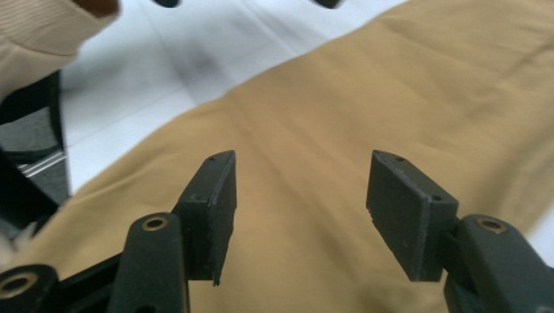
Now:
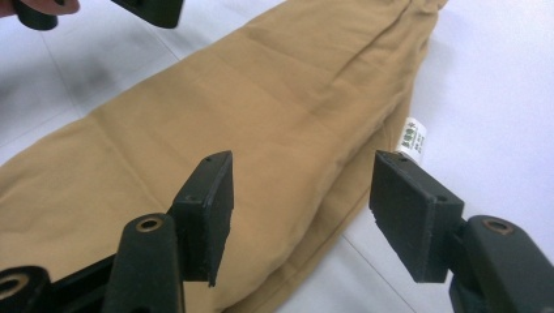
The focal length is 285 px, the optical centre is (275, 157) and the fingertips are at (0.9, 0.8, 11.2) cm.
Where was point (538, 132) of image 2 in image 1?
out of view
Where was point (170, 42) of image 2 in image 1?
[274, 32]
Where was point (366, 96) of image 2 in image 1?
[534, 103]
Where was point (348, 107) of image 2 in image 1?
[512, 113]
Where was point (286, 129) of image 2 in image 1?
[437, 131]
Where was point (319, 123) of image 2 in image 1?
[476, 127]
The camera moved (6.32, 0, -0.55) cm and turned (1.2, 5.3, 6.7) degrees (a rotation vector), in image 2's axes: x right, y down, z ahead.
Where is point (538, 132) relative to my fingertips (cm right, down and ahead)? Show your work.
Same point in image 1: out of view, so can't triangulate
Depth: about 15.6 cm
Right of the camera: about 14.6 cm
Down from the camera: about -1.4 cm
Offset = (right, down, depth) - fingertips = (14.6, -1.4, 15.6) - (0.9, 0.8, 11.2) = (13.7, -2.2, 4.4) cm
Is that point where the fingertips would close? no
